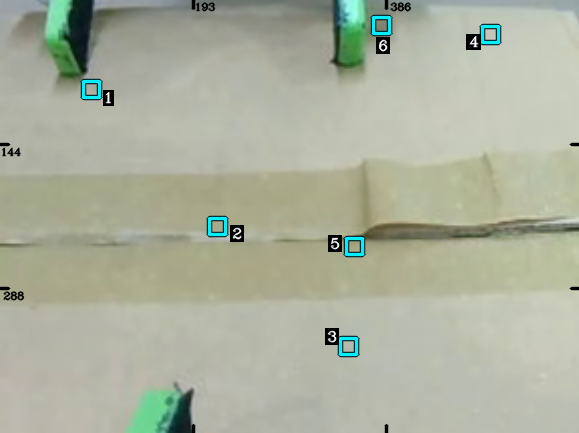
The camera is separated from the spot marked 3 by 17.6 cm.
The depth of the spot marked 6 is 27.8 cm.
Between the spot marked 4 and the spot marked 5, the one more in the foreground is the spot marked 5.
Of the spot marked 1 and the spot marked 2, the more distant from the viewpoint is the spot marked 1.
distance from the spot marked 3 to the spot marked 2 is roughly 5.1 cm
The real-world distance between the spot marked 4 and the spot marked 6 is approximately 3.8 cm.
